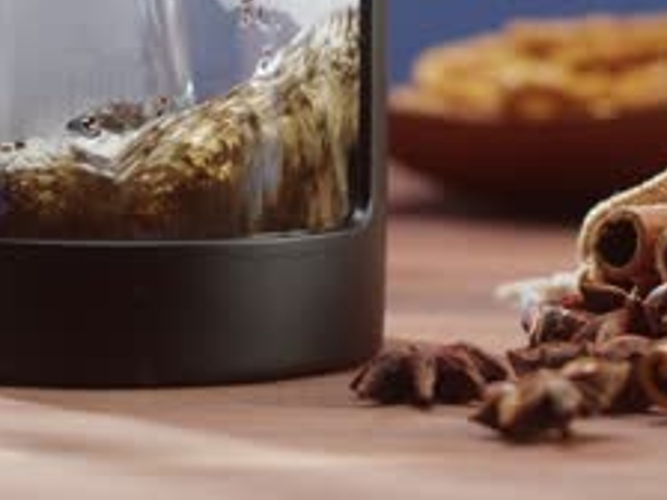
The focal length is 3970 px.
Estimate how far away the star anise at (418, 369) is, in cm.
69.6
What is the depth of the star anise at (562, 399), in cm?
66.4
